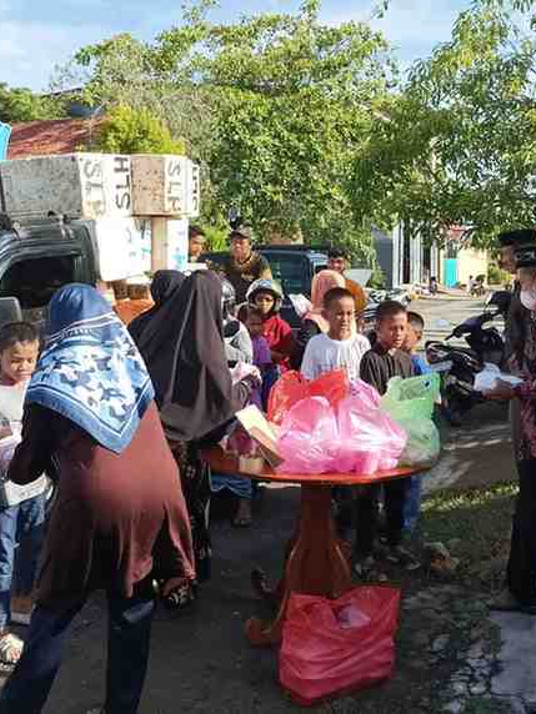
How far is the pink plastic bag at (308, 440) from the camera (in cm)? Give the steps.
Opposite edges: (308, 397), (308, 474)
True size: about 33.2 cm
Size in pixels = 474 - 397 = 77 px
Focal length: about 890 px
Depth = focal length * true size / size in pixels = 890 * 33.2 / 77 = 383.7 cm
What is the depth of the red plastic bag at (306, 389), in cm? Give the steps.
Opposite edges: (266, 411), (349, 380)
True size: about 43.5 cm
Size in pixels = sqrt((349 - 266)^2 + (411 - 380)^2) = 89 px
Depth = focal length * true size / size in pixels = 890 * 43.5 / 89 = 435.0 cm
